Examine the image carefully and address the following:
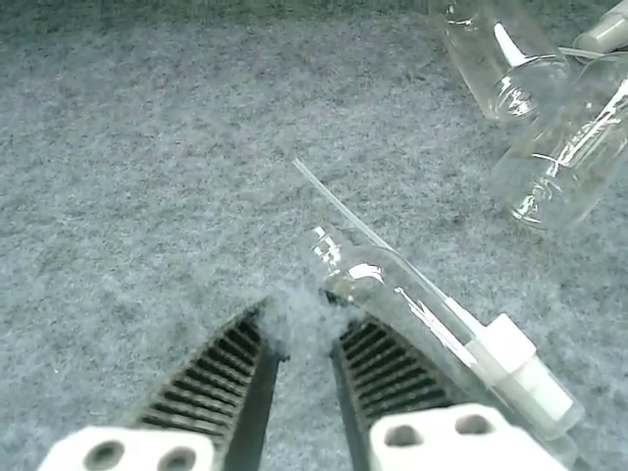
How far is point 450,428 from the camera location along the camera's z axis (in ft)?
0.25

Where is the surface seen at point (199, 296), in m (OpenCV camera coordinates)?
(-0.050, 0.027, 0.193)

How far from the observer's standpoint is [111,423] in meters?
0.17

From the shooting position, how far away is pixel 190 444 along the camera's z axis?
0.244 ft

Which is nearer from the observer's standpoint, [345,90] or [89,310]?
[89,310]

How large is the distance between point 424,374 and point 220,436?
1.72 inches

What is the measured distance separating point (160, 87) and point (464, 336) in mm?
210

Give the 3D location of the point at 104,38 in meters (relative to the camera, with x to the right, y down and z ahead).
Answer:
(-0.132, -0.123, 0.280)

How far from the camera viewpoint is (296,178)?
22.2 cm

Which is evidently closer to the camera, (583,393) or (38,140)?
(583,393)

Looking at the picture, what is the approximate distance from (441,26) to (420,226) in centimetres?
14.4

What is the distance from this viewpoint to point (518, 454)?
7.1 centimetres

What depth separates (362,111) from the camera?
0.24 m

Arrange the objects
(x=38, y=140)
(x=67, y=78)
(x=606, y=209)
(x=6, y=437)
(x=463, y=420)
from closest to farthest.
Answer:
1. (x=463, y=420)
2. (x=6, y=437)
3. (x=606, y=209)
4. (x=38, y=140)
5. (x=67, y=78)

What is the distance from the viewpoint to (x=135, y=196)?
220mm

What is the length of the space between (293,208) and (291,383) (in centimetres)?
8.1

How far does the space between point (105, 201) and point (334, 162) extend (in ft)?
0.38

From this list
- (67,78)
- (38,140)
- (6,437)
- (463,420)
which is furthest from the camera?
(67,78)

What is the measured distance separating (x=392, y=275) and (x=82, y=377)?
0.438ft

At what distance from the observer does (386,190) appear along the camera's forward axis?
21.7 cm

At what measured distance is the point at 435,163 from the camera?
225 millimetres

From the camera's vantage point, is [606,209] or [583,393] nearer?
[583,393]

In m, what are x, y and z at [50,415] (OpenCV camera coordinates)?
(-0.101, 0.070, 0.171)
